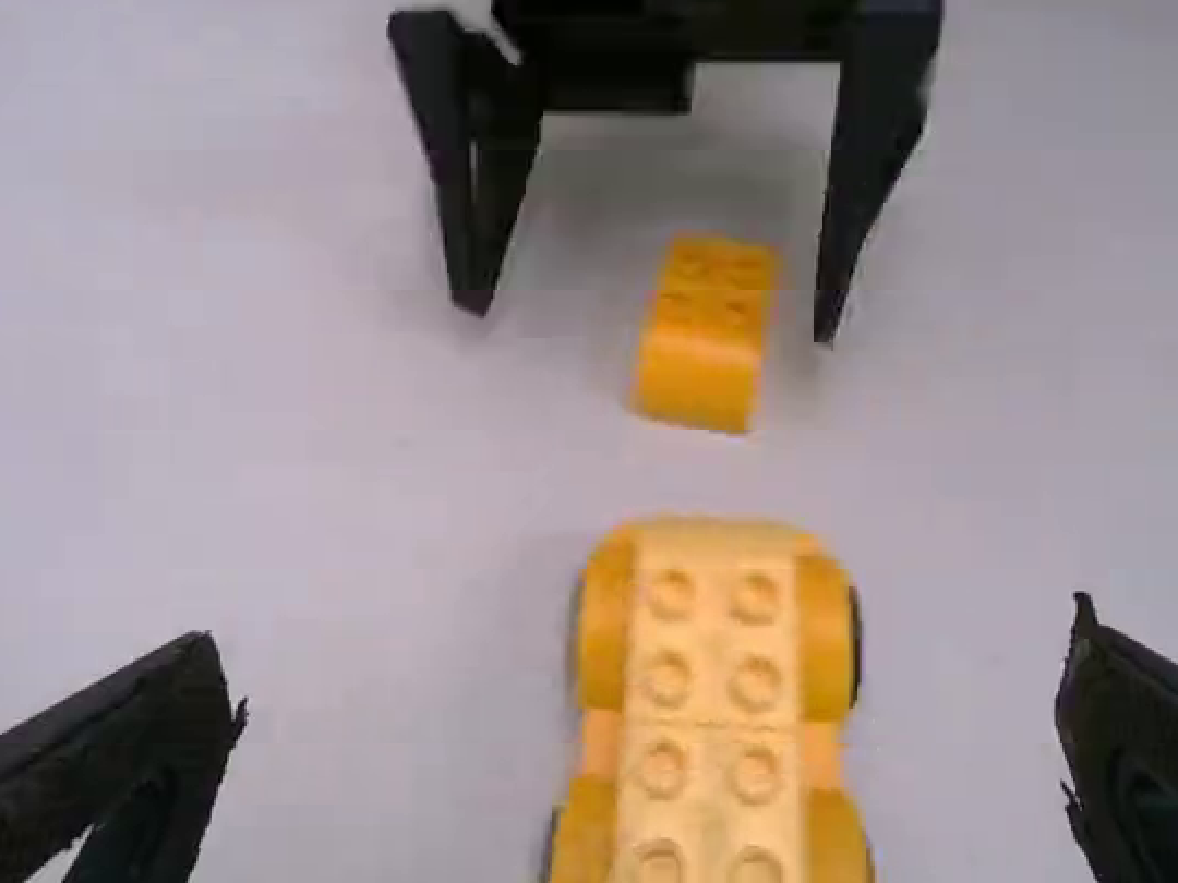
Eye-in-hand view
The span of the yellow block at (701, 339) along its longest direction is 5.4 cm.
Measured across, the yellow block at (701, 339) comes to 3.1 cm.
